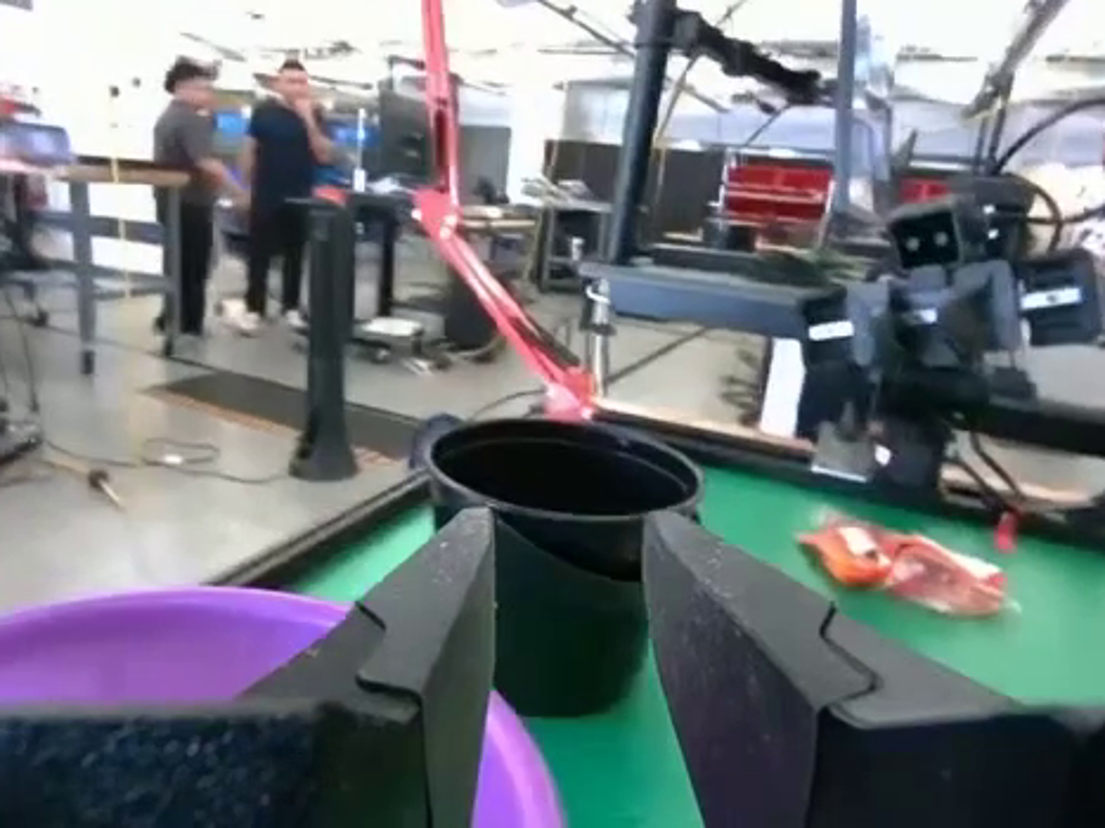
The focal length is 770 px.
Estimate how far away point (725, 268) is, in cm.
123.2
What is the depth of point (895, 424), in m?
0.696
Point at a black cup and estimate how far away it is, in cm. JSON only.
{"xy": [569, 481], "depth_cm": 46.6}
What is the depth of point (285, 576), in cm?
47.9
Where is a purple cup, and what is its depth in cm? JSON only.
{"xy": [178, 647], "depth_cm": 20.5}
